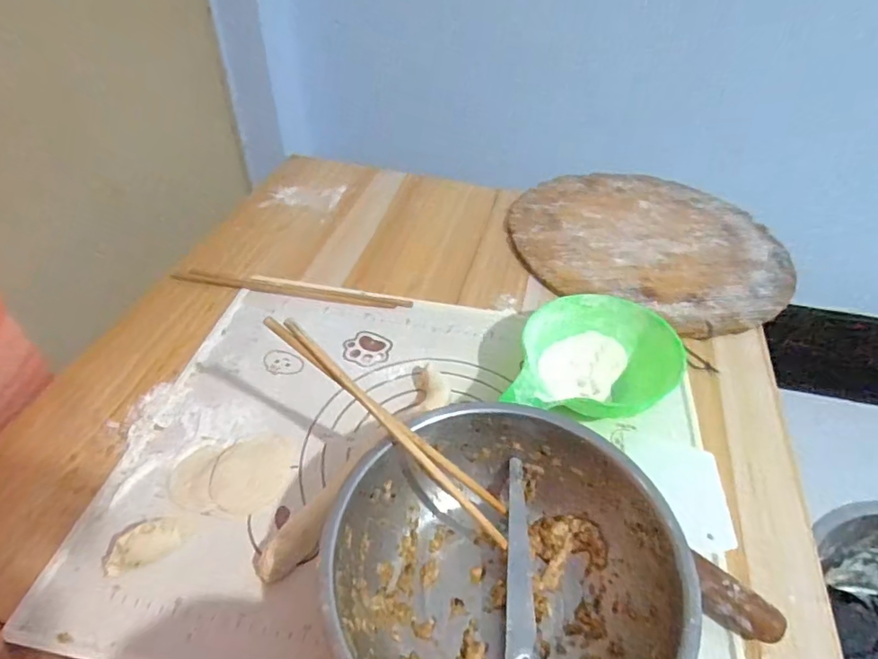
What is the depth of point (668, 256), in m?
0.727
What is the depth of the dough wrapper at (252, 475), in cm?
44.8
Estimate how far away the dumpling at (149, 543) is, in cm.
39.9
